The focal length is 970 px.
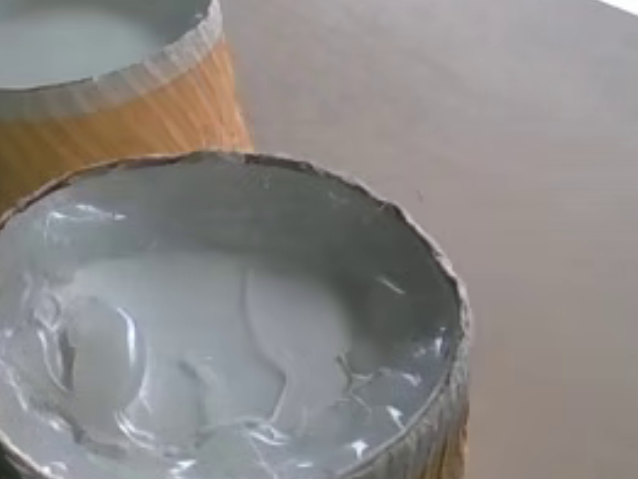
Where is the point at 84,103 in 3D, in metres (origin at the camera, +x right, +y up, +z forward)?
(-0.034, 0.020, 0.138)

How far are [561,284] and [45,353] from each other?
152 millimetres

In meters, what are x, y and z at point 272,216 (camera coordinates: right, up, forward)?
(-0.005, 0.002, 0.099)

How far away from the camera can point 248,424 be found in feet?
0.273

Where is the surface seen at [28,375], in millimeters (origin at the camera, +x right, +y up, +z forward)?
(-25, -12, 82)

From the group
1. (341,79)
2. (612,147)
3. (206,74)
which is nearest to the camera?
(206,74)

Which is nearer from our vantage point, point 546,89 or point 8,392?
point 8,392

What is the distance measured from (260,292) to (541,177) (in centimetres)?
16.9

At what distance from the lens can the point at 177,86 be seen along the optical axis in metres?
0.145

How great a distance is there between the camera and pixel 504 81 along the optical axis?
0.947 feet

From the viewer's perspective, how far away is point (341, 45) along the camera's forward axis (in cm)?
31.5

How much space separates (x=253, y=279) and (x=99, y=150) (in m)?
0.058

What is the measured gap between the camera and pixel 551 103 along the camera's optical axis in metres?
0.275

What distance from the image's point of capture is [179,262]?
0.312 feet

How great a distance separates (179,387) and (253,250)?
0.063ft

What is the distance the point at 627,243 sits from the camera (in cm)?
22.5

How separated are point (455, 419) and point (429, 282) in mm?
12

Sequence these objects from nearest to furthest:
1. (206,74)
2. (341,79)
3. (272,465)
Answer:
(272,465), (206,74), (341,79)

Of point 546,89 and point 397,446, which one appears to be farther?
point 546,89

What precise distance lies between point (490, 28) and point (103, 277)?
24.6cm

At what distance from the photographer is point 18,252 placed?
0.313 feet

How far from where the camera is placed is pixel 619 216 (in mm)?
232

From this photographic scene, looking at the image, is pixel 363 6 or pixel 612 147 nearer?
pixel 612 147
